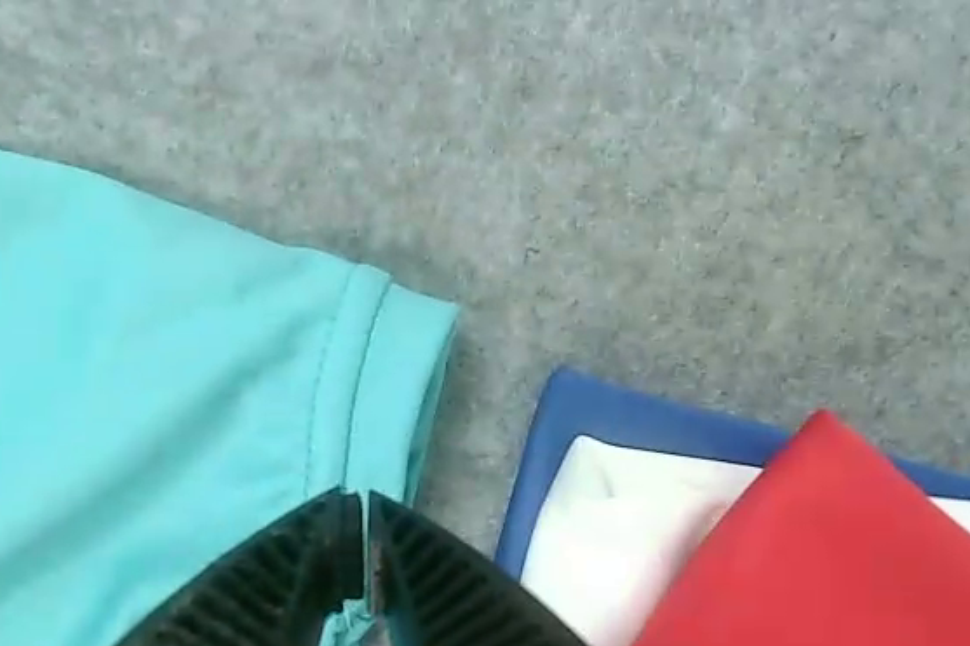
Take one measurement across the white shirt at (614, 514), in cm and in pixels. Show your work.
Physical size: about 3.2 cm
Opposite edges: (557, 472), (682, 564)
Size in pixels = sqrt((682 - 557)^2 + (564 - 472)^2) = 155 px
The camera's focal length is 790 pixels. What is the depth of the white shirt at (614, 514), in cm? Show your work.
Distance = focal length * physical size / size in pixels = 790 * 3.2 / 155 = 16.3 cm
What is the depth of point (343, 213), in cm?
17.3
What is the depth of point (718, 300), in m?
0.183
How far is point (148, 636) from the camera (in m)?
0.096
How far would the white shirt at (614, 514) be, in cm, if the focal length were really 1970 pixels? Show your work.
Distance = focal length * physical size / size in pixels = 1970 * 3.2 / 155 = 40.7 cm
